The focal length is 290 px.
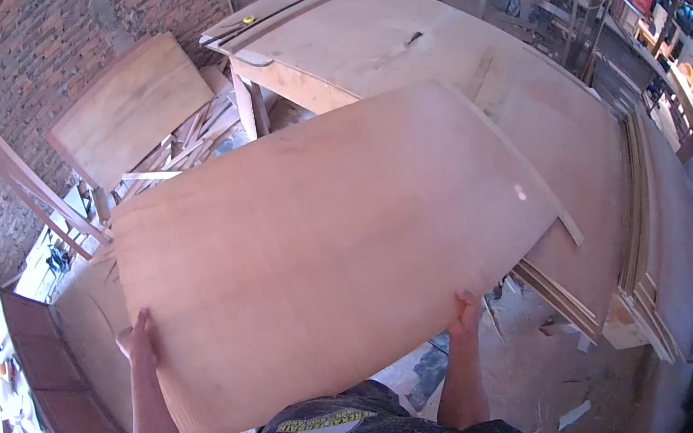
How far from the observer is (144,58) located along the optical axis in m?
1.528

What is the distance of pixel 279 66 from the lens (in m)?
1.133

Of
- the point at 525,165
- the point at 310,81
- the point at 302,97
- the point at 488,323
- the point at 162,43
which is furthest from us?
the point at 162,43

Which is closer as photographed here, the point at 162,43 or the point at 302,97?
the point at 302,97

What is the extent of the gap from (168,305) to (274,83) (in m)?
1.142

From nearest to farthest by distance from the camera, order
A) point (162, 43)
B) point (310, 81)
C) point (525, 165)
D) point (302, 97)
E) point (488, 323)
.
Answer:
point (525, 165) → point (310, 81) → point (302, 97) → point (488, 323) → point (162, 43)

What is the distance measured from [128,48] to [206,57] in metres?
0.778

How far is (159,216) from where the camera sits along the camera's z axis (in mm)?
570

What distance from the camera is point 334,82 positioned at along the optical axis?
3.367ft

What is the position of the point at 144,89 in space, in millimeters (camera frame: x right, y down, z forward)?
(-1492, -959, 1620)

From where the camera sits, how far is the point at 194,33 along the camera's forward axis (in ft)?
6.132

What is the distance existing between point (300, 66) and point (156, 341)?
3.602 ft

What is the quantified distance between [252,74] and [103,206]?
59.42 inches

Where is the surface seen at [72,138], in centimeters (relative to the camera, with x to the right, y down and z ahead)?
(-206.9, -57.9, 138.1)

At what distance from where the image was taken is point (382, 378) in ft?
3.954

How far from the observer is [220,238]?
57.7 cm

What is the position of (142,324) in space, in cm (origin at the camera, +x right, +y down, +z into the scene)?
(-42.3, 24.3, 47.0)

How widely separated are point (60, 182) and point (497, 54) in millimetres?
3274

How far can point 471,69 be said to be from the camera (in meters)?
1.092

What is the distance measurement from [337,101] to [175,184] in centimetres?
71.8

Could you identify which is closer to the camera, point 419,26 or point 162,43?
point 419,26

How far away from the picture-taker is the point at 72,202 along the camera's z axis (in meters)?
1.529
